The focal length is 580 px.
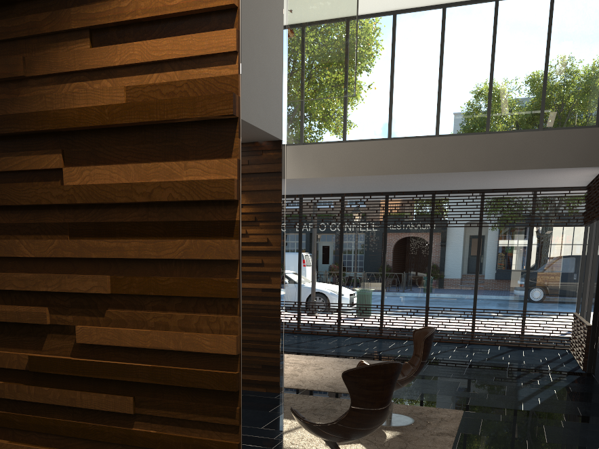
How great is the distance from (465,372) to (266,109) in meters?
7.26

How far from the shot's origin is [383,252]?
11555 mm

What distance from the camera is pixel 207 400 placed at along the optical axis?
1.47 metres

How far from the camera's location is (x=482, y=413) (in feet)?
19.0

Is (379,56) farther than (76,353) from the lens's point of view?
Yes

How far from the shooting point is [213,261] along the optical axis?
148 cm

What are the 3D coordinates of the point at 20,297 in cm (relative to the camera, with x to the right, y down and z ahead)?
(-81, 21, 168)

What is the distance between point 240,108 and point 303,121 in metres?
10.9

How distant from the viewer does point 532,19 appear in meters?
11.0

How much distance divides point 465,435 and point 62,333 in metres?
4.32

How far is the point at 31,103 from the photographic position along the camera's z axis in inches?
65.9

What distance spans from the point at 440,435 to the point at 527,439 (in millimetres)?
763

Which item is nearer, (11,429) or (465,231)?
(11,429)

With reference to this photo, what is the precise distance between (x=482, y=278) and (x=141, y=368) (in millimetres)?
10176

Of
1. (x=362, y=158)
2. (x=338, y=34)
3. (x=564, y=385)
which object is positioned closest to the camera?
(x=338, y=34)

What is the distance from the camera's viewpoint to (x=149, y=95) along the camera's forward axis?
1.56m

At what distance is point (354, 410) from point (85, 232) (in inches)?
96.4

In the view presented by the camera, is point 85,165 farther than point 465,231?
No

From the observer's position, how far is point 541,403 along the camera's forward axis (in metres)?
6.24

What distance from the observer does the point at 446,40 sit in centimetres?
1146

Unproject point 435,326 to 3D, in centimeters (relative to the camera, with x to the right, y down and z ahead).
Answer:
(261, 191, 1115)

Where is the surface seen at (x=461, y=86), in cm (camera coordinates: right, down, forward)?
(285, -235, 1132)

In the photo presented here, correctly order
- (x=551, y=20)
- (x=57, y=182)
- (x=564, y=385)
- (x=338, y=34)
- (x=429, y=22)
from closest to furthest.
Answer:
(x=57, y=182)
(x=338, y=34)
(x=564, y=385)
(x=551, y=20)
(x=429, y=22)
